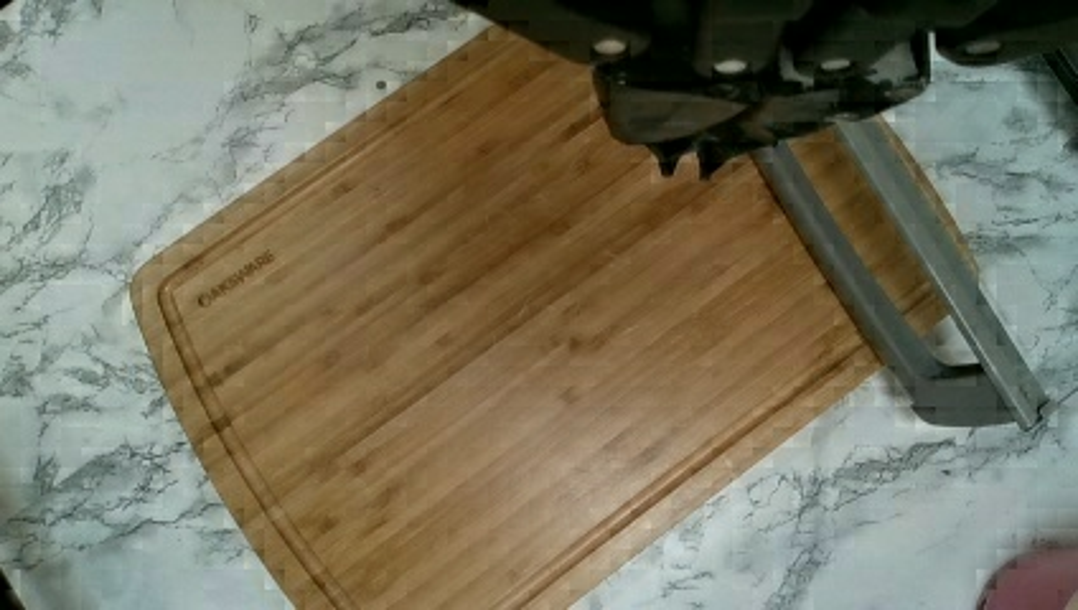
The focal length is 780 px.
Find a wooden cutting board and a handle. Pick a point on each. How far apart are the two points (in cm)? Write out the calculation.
Wooden cutting board: at (484, 354), depth ≈ 43.8 cm
Handle: at (860, 296), depth ≈ 41.9 cm
Gap across the image ≈ 20.5 cm
Depth gap = 43.8 - 41.9 = 1.9 cm
Straight-line distance = sqrt(gap across the image^2 + depth gap^2) = sqrt(20.5^2 + 1.9^2) = 20.6 cm
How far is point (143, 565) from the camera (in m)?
0.427
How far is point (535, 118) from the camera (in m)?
0.463
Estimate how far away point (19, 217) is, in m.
0.465
